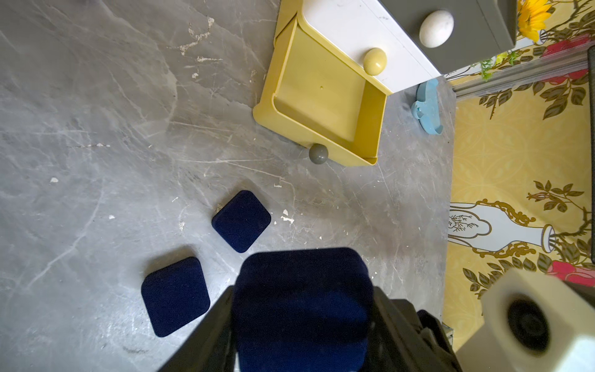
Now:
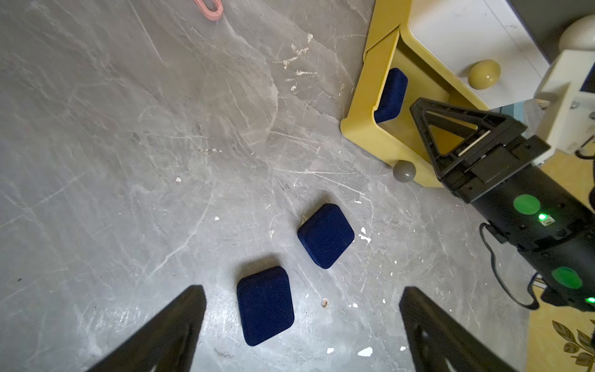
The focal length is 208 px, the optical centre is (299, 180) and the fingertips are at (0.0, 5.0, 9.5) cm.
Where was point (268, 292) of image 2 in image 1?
[176, 283]
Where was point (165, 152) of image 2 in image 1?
[31, 151]
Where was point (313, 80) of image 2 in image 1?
[218, 66]
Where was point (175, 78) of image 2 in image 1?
[34, 65]
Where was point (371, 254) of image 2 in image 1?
[295, 233]
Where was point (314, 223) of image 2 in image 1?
[227, 211]
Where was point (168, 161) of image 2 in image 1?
[37, 161]
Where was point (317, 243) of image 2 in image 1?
[231, 229]
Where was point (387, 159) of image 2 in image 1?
[304, 143]
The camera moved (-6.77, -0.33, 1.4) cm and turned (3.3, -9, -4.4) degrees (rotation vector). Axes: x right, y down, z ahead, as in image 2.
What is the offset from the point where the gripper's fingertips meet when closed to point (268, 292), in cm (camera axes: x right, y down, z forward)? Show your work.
Same point in image 1: (176, 283)
Lens distortion: small
With the camera's turn undone = (176, 283) rotated by (-3.3, 9, 4.4) degrees = (207, 281)
Parallax in x = 207 - 268 = -61 px
Pixels from centre = 207 - 299 = -92 px
Depth = (focal length * move right - pixels from centre * move ahead) / parallax = (208 * (-6.77) - (-92) * 1.4) / (-61) = (-1408.16 - (-128.8)) / (-61) = -1279.36 / (-61) = 21.0 cm
Right of the camera ≈ -3.1 cm
Down from the camera ≈ 10.6 cm
From the fingertips = (right, down, depth) - fingertips = (-3.1, 10.6, 21.0) - (0.0, 5.0, 9.5) = (-3.1, 5.6, 11.5) cm
Would closing now pinch that exact spot? no
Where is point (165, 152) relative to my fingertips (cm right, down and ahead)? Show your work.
Same point in image 1: (31, 151)
Lens distortion: small
With the camera's turn undone = (31, 151) rotated by (-3.3, 9, 4.4) degrees = (107, 151)
Parallax in x = 107 - 165 = -58 px
Pixels from centre = 107 - 299 = -192 px
Depth = (focal length * move right - pixels from centre * move ahead) / parallax = (208 * (-6.77) - (-192) * 1.4) / (-58) = (-1408.16 - (-268.8)) / (-58) = -1139.36 / (-58) = 19.6 cm
Right of the camera ≈ -12.6 cm
Down from the camera ≈ -2.5 cm
From the fingertips = (right, down, depth) - fingertips = (-12.6, -2.5, 19.6) - (0.0, 5.0, 9.5) = (-12.6, -7.5, 10.1) cm
Would closing now pinch that exact spot? no
